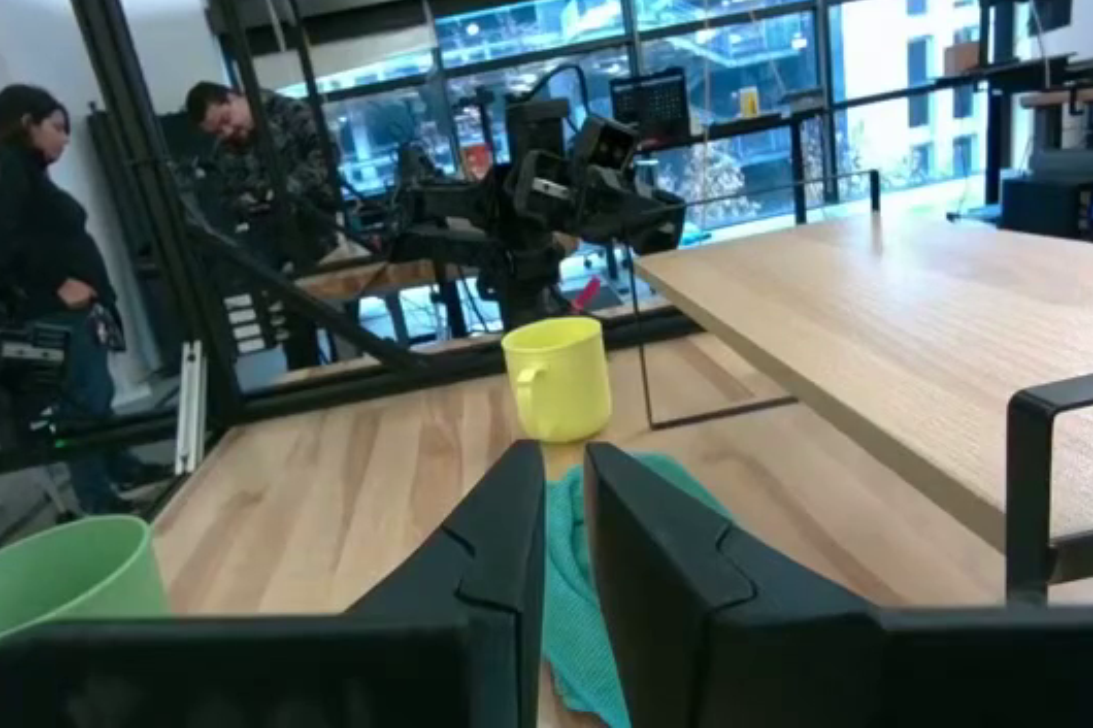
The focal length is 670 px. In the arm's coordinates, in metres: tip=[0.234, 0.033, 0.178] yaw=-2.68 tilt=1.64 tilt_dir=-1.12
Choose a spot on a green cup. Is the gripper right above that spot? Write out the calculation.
Green cup: at (71, 574)
Where the gripper would land: below the picture
Error right in the picture: about -0.228 m
Error up in the picture: about 0.156 m
Picture right, in the arm's axes = (cos(yaw), sin(yaw)) = (cos(-2.68), sin(-2.68)) = (-0.895, -0.445)
Picture up, in the arm's axes = (-sin(yaw), cos(yaw)) = (0.445, -0.895)
Move = error right * picture right + error up * picture up = -0.228 * (-0.895, -0.445) + 0.156 * (0.445, -0.895) = (0.273, -0.038) m
Goal = tip + move = (0.234, 0.033) + (0.273, -0.038) = (0.507, -0.005) m
Length of the move = sqrt(0.273^2 + (-0.038)^2) = 0.276 m
Lined up (within 0.02 m)? 0.276 >= 0.02, so no
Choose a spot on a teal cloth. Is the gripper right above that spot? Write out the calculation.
Teal cloth: at (574, 638)
Where the gripper would land: below the picture
Error right in the picture: about -0.015 m
Error up in the picture: about 0.164 m
Picture right, in the arm's axes = (cos(yaw), sin(yaw)) = (cos(-2.68), sin(-2.68)) = (-0.895, -0.445)
Picture up, in the arm's axes = (-sin(yaw), cos(yaw)) = (0.445, -0.895)
Move = error right * picture right + error up * picture up = -0.015 * (-0.895, -0.445) + 0.164 * (0.445, -0.895) = (0.086, -0.140) m
Goal = tip + move = (0.234, 0.033) + (0.086, -0.140) = (0.320, -0.107) m
Length of the move = sqrt(0.086^2 + (-0.140)^2) = 0.164 m
Lined up (within 0.02 m)? 0.164 >= 0.02, so no
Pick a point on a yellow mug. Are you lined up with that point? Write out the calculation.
Yellow mug: at (555, 366)
Where the gripper would land: below the picture
Error right in the picture: about 0.000 m
Error up in the picture: about 0.419 m
Picture right, in the arm's axes = (cos(yaw), sin(yaw)) = (cos(-2.68), sin(-2.68)) = (-0.895, -0.445)
Picture up, in the arm's axes = (-sin(yaw), cos(yaw)) = (0.445, -0.895)
Move = error right * picture right + error up * picture up = 0.000 * (-0.895, -0.445) + 0.419 * (0.445, -0.895) = (0.186, -0.375) m
Goal = tip + move = (0.234, 0.033) + (0.186, -0.375) = (0.420, -0.342) m
Length of the move = sqrt(0.186^2 + (-0.375)^2) = 0.419 m
Lined up (within 0.02 m)? 0.419 >= 0.02, so no
